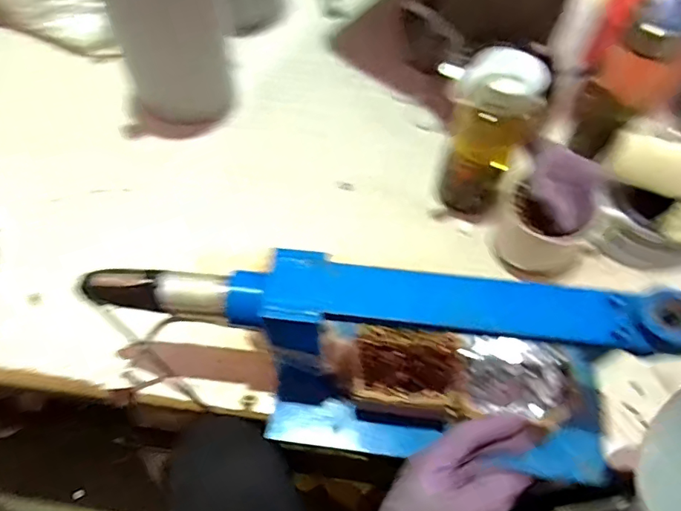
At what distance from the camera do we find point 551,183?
2.106 feet

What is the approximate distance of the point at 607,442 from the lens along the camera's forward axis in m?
0.540

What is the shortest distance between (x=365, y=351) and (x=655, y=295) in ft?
0.858

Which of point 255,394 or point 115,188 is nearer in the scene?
point 255,394

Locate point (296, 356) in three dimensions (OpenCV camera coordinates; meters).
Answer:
(-0.044, 0.099, 0.482)

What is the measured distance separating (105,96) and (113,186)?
153mm

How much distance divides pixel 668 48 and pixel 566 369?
41.9 centimetres

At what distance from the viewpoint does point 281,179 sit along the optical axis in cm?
73.2

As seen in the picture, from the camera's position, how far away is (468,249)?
67.7cm

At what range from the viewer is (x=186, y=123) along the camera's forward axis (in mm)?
759

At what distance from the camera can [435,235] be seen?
2.288ft

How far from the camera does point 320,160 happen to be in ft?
2.431

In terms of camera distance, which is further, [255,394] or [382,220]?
[382,220]

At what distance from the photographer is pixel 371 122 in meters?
0.774

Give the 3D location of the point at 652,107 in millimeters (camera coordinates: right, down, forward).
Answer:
(435, -202, 779)

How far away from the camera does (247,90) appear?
31.44 inches

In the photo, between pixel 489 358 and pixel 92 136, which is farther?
pixel 92 136

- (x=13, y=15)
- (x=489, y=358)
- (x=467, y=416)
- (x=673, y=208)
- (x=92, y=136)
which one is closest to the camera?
(x=467, y=416)

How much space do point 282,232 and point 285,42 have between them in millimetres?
335

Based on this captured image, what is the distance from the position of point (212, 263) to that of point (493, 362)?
38.1cm

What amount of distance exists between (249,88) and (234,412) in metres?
0.496

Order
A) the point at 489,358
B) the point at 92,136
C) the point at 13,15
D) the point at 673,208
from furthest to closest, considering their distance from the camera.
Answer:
the point at 13,15
the point at 92,136
the point at 673,208
the point at 489,358

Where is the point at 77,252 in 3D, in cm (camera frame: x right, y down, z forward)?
(-34.5, -0.3, 65.1)
